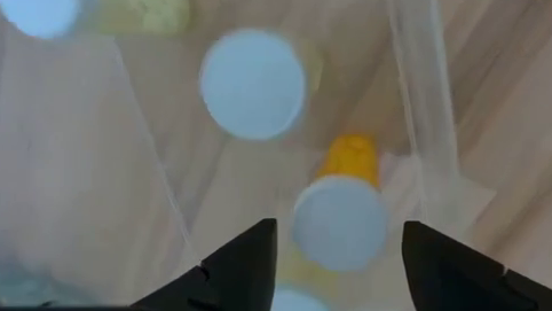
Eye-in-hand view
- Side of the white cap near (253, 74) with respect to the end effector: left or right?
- Left
